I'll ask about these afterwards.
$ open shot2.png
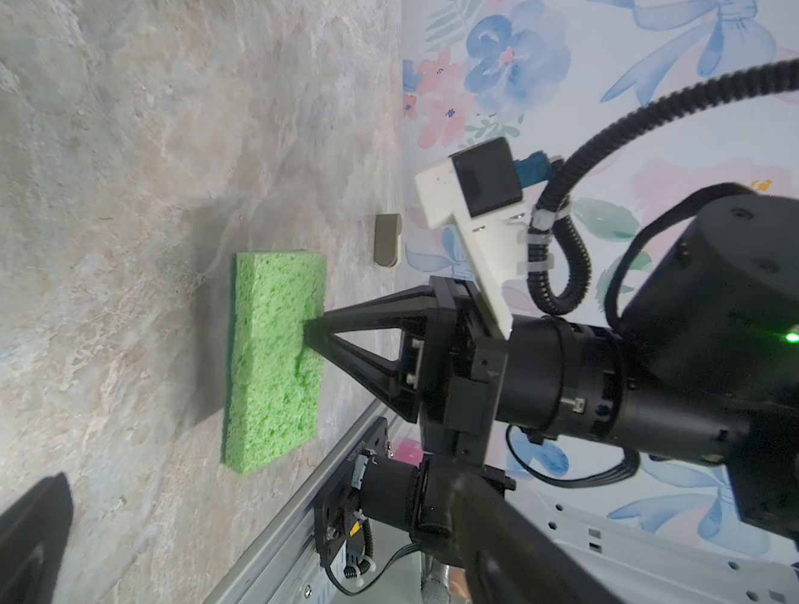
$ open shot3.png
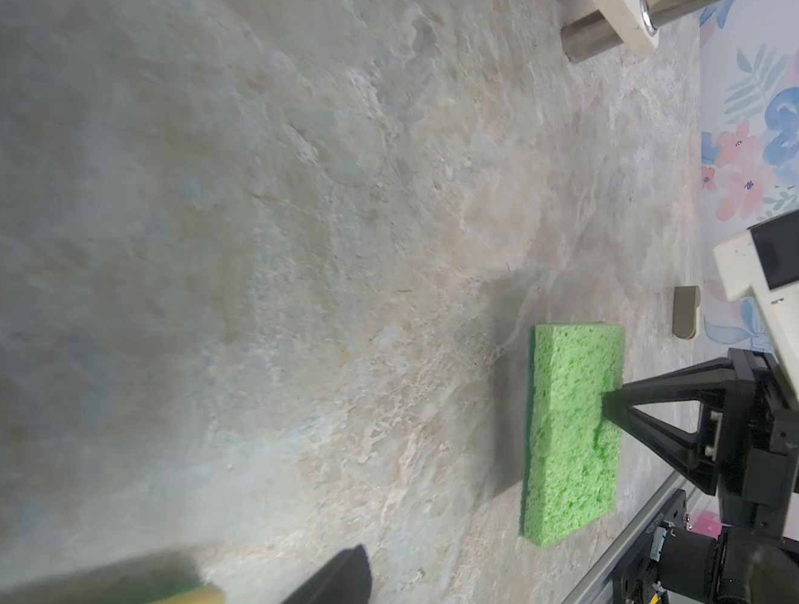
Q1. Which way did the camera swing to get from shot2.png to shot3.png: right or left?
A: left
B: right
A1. A

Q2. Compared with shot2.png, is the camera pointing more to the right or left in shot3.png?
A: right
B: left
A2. B

